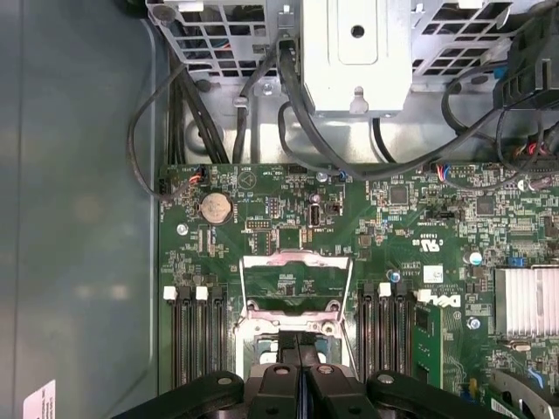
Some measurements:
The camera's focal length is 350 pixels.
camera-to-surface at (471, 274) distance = 230 mm
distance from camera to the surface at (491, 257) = 230 mm
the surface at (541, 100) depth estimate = 173 mm
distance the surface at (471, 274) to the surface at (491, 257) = 18 mm
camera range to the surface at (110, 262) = 175 mm
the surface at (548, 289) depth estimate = 218 mm
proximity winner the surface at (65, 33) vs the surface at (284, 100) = the surface at (65, 33)
